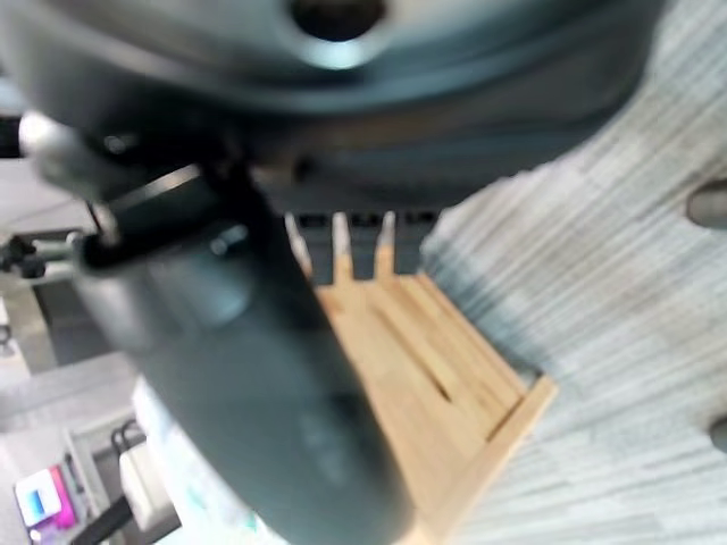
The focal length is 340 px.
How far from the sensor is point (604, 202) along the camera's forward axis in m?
0.563

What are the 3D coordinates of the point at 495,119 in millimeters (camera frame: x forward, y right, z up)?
(55, 22, 27)

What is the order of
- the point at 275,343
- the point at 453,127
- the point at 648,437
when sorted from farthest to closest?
1. the point at 648,437
2. the point at 275,343
3. the point at 453,127

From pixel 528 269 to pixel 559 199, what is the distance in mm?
144

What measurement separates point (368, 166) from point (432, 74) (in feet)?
0.068

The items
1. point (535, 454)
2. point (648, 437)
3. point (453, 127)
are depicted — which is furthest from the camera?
point (535, 454)

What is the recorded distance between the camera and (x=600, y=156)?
1.812 feet

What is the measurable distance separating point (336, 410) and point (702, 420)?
0.743m

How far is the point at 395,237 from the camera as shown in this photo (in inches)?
4.79

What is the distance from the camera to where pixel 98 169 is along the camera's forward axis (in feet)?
0.204

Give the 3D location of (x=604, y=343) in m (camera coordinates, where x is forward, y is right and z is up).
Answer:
(0.619, 0.441, -0.106)

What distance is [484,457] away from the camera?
471 mm

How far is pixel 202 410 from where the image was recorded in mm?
81

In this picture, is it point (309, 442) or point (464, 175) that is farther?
point (309, 442)

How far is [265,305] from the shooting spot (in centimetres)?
7.6

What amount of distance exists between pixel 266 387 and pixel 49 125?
6.6cm

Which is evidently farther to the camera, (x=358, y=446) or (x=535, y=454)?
(x=535, y=454)

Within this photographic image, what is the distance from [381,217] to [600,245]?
623mm

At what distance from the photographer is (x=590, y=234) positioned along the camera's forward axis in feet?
1.939

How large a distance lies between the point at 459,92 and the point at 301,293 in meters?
0.054

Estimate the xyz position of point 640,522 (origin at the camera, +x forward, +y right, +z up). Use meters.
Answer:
(0.645, 0.536, -0.458)

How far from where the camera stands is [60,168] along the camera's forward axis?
0.061 m
